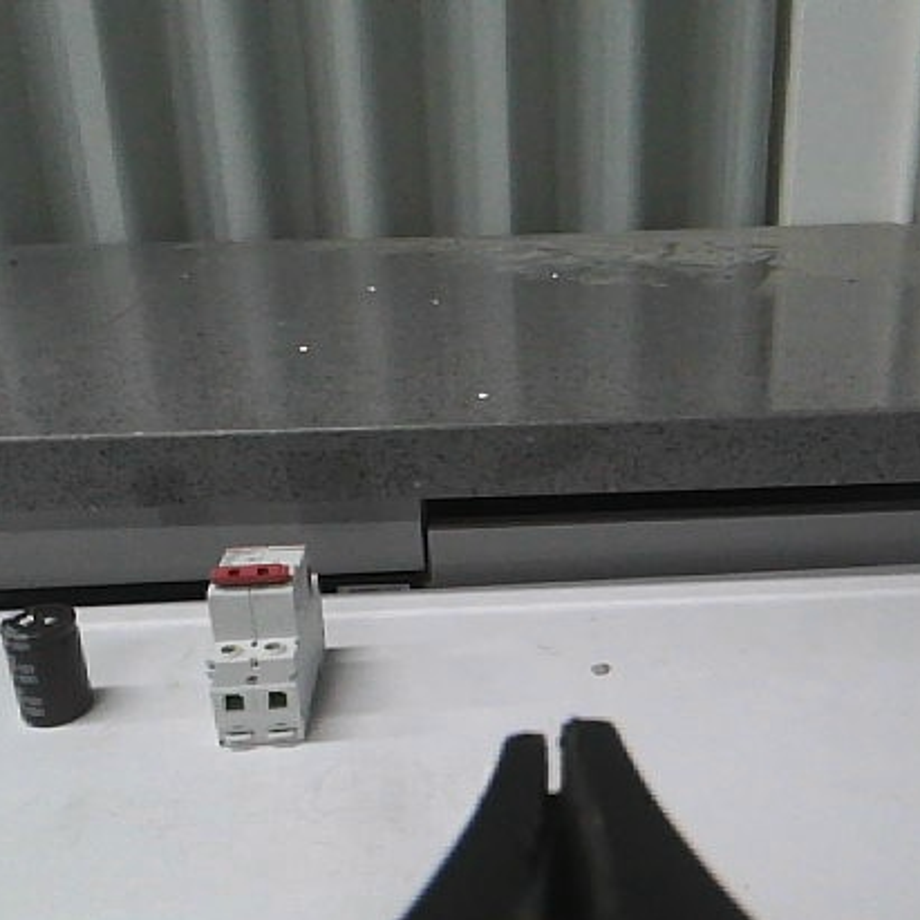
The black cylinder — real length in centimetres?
5.2
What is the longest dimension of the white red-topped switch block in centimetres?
8.2
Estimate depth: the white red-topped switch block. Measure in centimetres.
45.2
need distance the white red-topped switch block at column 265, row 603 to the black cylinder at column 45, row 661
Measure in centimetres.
10.0
